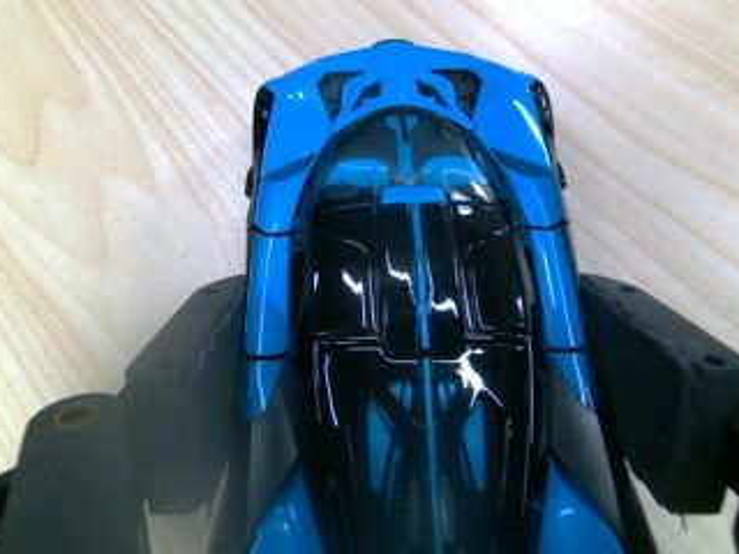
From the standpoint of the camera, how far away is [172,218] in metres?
0.129

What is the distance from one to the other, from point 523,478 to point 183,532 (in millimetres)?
59

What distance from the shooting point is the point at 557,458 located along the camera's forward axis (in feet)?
0.226

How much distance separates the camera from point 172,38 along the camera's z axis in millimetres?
157

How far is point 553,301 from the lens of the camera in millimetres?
79

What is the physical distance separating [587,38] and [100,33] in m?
0.153

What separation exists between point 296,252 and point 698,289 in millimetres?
97

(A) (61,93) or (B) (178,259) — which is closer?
(B) (178,259)

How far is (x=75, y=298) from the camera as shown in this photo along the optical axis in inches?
4.72

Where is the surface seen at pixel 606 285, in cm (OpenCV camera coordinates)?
(3.9, 0.1, 8.3)

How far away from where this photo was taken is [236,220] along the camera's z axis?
0.128m

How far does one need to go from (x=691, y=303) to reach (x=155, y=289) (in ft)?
0.415

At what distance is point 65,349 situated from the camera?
11.5 centimetres

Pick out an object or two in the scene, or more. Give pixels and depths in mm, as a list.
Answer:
- blue toy car [409, 303]: 73 mm

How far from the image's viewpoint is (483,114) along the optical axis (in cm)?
9.3

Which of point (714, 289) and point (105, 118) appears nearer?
point (714, 289)

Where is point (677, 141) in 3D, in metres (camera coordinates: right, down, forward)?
(0.084, -0.037, 0.136)

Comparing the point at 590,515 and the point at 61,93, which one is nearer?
the point at 590,515
